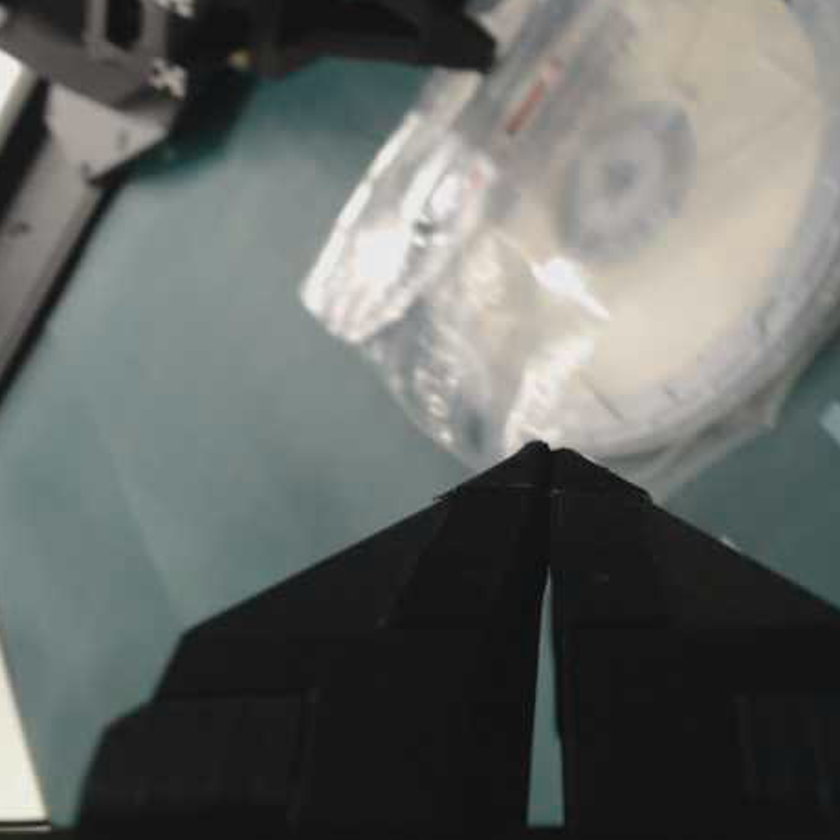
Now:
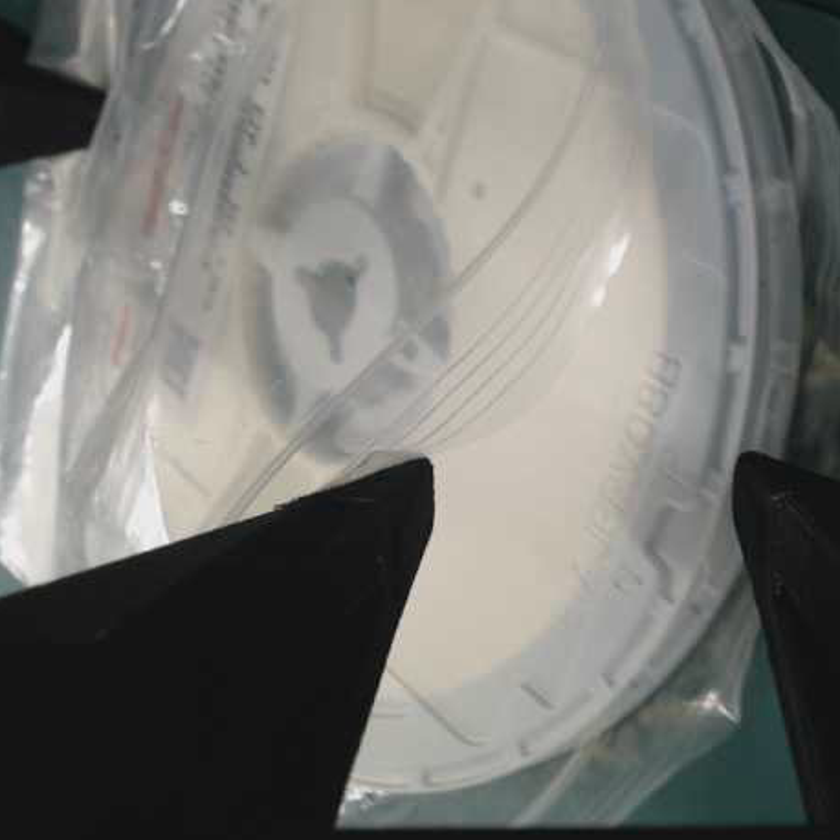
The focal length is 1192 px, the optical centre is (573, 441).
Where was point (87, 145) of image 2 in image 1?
[484, 78]
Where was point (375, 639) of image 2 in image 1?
on the gripper
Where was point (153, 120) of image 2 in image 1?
[536, 70]
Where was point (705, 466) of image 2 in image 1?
[802, 281]
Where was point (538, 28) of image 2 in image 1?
[782, 60]
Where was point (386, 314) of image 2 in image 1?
[648, 190]
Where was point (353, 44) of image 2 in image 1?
[676, 51]
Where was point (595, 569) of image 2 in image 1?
[726, 329]
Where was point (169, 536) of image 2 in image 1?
[459, 305]
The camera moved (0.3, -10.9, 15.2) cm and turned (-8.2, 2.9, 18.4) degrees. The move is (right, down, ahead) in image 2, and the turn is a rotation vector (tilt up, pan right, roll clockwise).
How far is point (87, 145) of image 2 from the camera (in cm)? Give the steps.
Same point in image 1: (484, 78)
Lens distortion: small
With the camera's turn undone = (484, 78) rotated by (8.2, -2.9, -18.4) degrees = (272, -58)
Parallax in y = -58 − 145 = -203 px
Pixels from centre = -58 − 441 = -499 px
Depth = (focal length × move down − pixels from centre × move ahead) ÷ parallax = (1192 × (-10.9) − (-499) × 15.2) ÷ (-203) = (-12992.8 − (-7584.8)) ÷ (-203) = -5408 ÷ (-203) = 26.6 cm
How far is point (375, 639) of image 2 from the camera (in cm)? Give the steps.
Same point in image 1: it moves with the camera, so can't triangulate
Depth ≈ 13.6 cm
